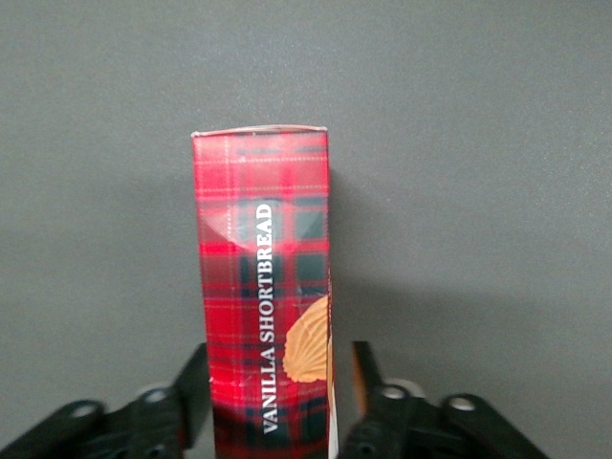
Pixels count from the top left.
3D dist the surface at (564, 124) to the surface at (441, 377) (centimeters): 16
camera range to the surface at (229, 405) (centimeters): 11
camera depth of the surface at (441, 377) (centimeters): 22
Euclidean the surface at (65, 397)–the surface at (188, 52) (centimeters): 21
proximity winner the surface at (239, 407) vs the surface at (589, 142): surface at (239, 407)
